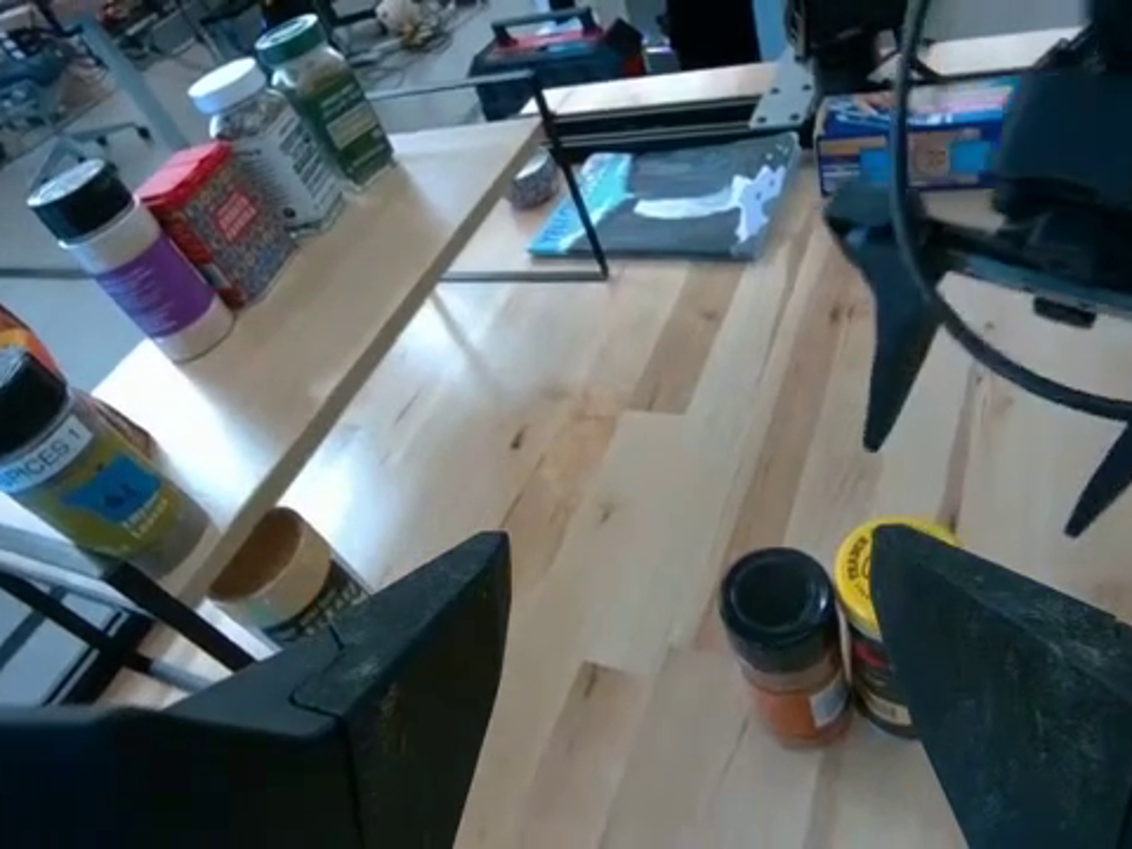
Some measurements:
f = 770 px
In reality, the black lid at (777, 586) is 43 mm wide.
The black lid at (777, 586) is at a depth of 297 mm.
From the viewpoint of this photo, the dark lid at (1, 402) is 270 mm away.
